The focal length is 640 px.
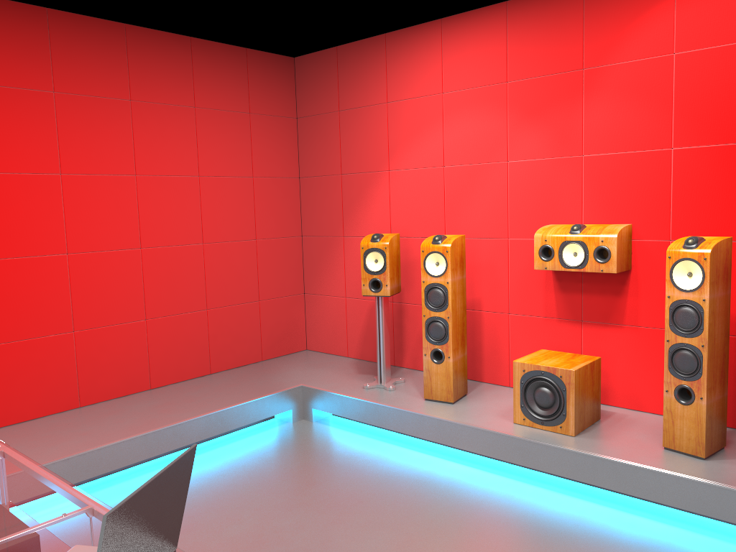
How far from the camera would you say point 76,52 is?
4.01 metres

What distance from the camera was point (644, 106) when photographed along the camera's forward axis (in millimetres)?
3534

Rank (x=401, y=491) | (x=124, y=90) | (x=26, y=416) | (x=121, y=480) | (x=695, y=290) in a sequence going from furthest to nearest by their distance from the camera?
(x=124, y=90) → (x=26, y=416) → (x=121, y=480) → (x=401, y=491) → (x=695, y=290)

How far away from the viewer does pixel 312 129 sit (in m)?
5.29

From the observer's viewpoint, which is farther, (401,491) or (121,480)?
(121,480)

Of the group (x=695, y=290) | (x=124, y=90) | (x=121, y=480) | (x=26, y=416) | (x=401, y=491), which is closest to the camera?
(x=695, y=290)

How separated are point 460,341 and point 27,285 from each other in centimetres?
267

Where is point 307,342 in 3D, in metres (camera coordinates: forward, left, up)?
(5.60, 0.53, -0.58)

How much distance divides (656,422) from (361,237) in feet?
8.21

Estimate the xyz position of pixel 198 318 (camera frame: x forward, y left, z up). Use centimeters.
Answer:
(477, 127, -31)

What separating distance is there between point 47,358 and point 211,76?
2305 mm

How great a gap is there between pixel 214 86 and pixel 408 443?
2.95 meters

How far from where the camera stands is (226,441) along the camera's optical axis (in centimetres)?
414

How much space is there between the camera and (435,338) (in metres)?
3.97

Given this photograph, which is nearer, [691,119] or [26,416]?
[691,119]

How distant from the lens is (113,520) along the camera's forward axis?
113 cm

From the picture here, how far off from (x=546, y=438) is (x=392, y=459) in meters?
0.93

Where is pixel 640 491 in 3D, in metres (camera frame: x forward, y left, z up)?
(2.97, -1.27, -1.00)

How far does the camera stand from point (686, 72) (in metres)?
3.38

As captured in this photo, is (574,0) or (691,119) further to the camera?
(574,0)

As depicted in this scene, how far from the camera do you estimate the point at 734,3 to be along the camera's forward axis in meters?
3.20

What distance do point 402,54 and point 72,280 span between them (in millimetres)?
2733

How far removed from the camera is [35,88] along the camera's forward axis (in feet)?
12.6
